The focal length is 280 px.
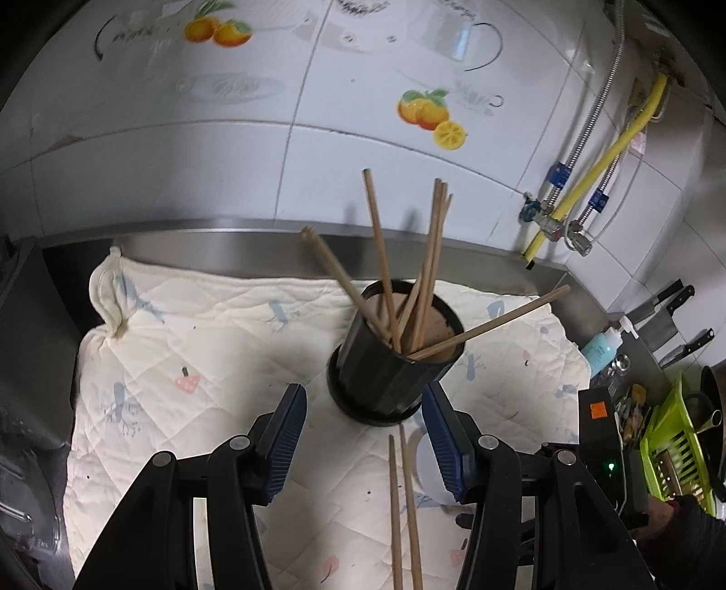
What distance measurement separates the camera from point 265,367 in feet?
0.93

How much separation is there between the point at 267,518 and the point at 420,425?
0.19 m

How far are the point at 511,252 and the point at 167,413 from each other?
0.56 m

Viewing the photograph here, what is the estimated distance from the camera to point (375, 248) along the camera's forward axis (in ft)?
1.09

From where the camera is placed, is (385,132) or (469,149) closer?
(385,132)

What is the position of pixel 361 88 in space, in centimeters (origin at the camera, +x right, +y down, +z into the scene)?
(-0.2, -21.9, 20.6)

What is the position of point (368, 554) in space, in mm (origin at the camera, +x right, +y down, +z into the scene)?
(4, 208, 177)

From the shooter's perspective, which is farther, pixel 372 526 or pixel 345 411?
pixel 345 411

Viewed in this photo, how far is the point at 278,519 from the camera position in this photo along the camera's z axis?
0.593 ft

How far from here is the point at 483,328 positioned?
0.23 m

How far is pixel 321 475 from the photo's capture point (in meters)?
0.22

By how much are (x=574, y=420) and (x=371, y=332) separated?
41.4 cm

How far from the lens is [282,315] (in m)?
0.33

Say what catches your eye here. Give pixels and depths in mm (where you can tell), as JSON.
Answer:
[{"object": "black utensil holder", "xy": [390, 367], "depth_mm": 217}, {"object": "blue bottle", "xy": [603, 345], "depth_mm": 416}, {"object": "steel ledge", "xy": [227, 227], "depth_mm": 253}, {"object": "green rack", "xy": [671, 444]}, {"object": "quilted white cloth", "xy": [203, 345], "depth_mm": 273}]

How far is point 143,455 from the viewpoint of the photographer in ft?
0.56

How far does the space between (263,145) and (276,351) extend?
0.22m

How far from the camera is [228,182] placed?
0.781 feet

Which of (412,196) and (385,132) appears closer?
(385,132)
